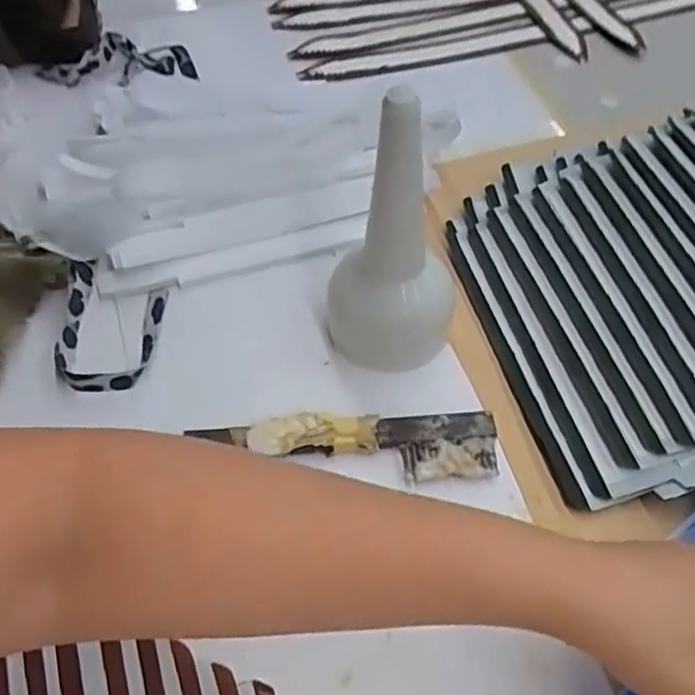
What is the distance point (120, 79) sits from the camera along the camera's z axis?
0.644 metres

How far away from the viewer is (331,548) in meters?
0.258

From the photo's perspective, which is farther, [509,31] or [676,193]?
[509,31]

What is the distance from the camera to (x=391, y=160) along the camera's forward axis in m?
0.350

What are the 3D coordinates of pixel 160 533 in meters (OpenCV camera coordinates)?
(-0.068, 0.068, 0.244)

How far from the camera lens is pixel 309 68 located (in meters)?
0.658

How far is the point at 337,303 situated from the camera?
17.72 inches

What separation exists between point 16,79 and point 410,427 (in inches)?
21.93

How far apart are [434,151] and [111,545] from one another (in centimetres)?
44.1

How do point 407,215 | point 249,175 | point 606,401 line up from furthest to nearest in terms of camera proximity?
point 249,175, point 606,401, point 407,215

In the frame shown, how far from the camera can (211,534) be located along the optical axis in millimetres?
250

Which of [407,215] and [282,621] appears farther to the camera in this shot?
[407,215]

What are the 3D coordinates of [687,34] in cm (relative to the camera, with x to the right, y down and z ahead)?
(33.8, -31.1, 66.4)

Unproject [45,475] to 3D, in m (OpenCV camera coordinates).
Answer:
(-0.105, 0.044, 0.231)

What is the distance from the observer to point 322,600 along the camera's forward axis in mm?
264

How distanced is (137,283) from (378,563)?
32.5 cm

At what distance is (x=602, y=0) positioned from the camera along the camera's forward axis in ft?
2.314

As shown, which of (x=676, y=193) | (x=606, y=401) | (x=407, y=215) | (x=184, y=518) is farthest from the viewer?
(x=676, y=193)

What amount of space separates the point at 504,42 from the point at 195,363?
452 millimetres

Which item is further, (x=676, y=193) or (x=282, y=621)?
(x=676, y=193)

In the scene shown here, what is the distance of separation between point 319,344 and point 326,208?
0.112 metres

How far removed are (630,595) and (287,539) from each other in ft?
0.451

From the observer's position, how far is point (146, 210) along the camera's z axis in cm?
52.8
